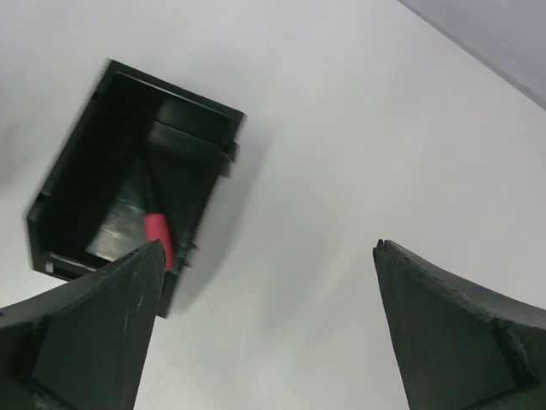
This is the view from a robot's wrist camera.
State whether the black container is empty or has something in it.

It has something in it, a slim object with a red part and a dark part.

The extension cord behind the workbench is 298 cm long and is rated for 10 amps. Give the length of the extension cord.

298 cm

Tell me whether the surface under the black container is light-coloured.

Yes, the surface is a pale white or grey.

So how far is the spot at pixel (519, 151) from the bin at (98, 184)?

457 mm

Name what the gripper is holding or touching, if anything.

Nothing

